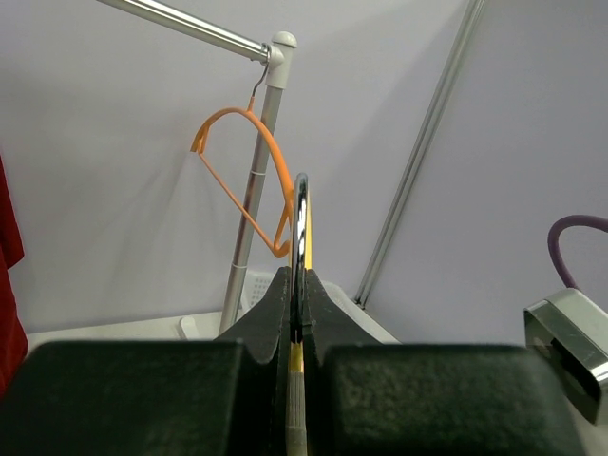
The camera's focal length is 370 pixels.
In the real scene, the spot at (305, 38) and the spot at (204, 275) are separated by 52 centimetres, point to point.
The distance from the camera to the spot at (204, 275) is 80 centimetres.
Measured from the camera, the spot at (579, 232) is 73 centimetres away.
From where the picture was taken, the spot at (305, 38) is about 70 centimetres away.
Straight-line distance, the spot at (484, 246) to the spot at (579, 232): 19 centimetres.
